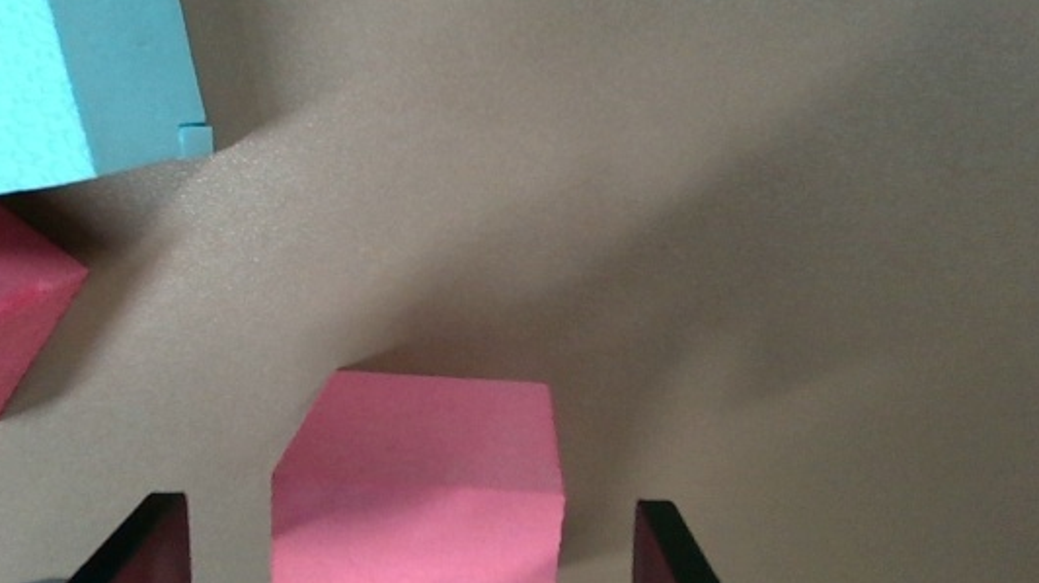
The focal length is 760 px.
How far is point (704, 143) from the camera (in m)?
0.19
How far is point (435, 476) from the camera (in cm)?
15.4
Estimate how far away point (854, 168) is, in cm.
19.0
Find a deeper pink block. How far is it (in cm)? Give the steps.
Position in the image: (418, 486)
Edges: (273, 541), (557, 544)
Size in the image = √((557 − 273)² + (544 − 541)²) = 284 px
True size ≈ 5.8 cm
Distance from the camera = focal length × true size ÷ size in the image = 760 × 5.8 ÷ 284 = 15.5 cm
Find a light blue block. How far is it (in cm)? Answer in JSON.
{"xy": [10, 49], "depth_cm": 13.4}
